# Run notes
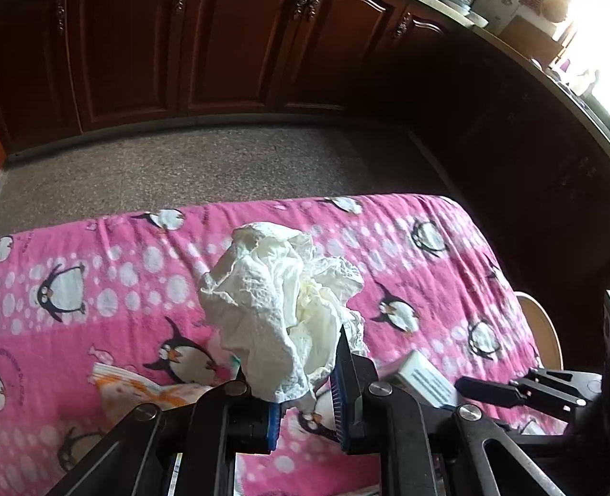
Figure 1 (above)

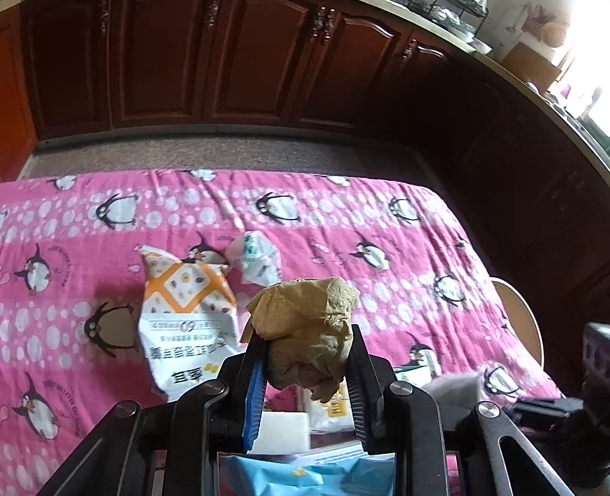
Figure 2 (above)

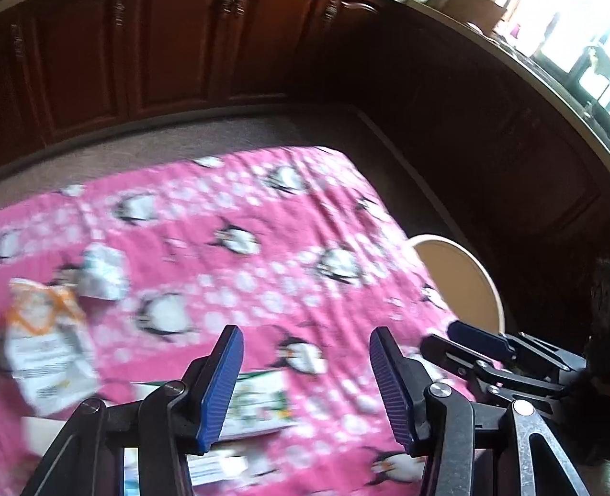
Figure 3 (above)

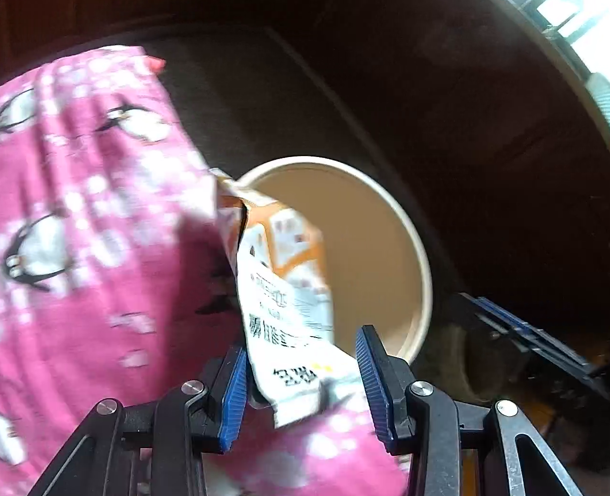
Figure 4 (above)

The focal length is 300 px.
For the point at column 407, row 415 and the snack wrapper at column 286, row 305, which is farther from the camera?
The snack wrapper at column 286, row 305.
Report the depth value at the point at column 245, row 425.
0.120 metres.
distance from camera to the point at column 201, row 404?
0.070 metres.
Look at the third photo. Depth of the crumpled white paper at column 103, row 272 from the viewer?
0.219 metres.
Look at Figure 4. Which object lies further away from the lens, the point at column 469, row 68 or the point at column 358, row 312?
The point at column 469, row 68.
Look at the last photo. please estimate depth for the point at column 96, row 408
0.058 metres.
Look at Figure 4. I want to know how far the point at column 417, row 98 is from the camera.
0.834 metres.
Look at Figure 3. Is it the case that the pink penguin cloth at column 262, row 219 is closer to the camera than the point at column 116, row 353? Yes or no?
No.
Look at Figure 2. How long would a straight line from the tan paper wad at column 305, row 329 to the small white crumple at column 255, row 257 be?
0.165 metres.
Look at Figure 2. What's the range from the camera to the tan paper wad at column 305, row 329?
0.102 metres.
